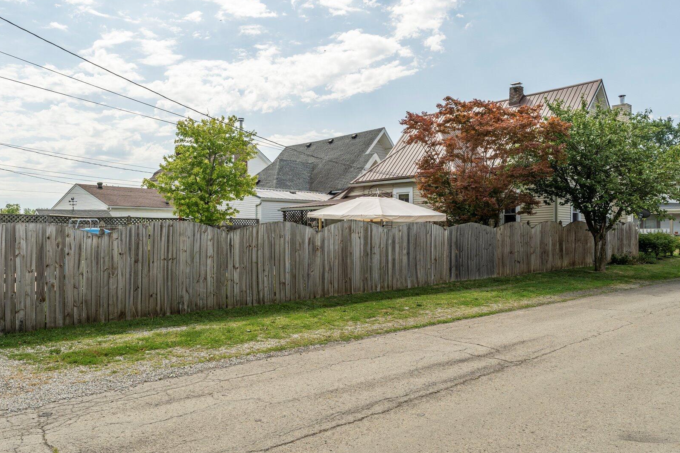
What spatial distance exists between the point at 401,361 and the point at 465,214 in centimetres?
1192

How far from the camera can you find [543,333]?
8423 millimetres

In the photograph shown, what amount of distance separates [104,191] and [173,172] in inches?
1117

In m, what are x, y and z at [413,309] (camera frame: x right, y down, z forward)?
(1.56, 1.77, 10.96)

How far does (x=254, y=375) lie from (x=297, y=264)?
576cm

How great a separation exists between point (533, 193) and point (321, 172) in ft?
63.2

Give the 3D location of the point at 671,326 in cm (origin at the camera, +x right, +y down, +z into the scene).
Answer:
(563, 172, 900)

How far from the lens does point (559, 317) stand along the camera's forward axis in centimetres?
1008

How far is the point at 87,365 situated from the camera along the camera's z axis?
616cm

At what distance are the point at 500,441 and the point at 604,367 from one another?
291cm

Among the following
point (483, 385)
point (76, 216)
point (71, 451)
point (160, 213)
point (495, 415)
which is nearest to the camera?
point (71, 451)

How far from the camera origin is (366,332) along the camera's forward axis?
8596 mm

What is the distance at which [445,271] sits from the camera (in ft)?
50.5

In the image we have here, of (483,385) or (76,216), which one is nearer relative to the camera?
(483,385)

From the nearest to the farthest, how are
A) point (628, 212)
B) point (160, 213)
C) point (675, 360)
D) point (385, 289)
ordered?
point (675, 360) < point (385, 289) < point (628, 212) < point (160, 213)

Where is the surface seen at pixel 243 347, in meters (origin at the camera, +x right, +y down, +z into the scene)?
(-1.40, 1.75, 7.27)

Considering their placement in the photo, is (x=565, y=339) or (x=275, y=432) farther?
(x=565, y=339)

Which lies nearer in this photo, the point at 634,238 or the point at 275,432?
the point at 275,432

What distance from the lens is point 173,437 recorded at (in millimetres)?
4099

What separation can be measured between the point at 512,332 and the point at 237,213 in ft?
51.4

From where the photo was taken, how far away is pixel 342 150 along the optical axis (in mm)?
36661

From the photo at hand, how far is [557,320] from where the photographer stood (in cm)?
963

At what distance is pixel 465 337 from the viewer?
27.0 feet
